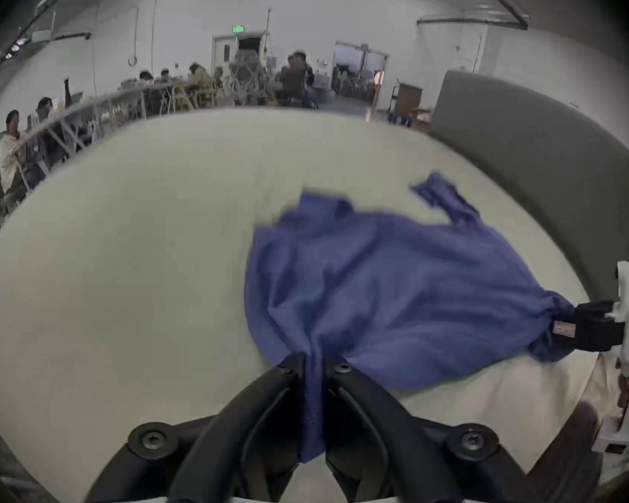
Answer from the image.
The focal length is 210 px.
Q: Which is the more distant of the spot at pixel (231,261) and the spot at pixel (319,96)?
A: the spot at pixel (319,96)
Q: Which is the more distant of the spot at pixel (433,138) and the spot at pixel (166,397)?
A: the spot at pixel (433,138)
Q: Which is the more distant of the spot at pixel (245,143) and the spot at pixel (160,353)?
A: the spot at pixel (245,143)
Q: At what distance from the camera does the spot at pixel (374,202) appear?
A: approximately 0.346 m
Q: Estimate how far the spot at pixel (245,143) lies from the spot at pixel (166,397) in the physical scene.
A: approximately 0.558 m
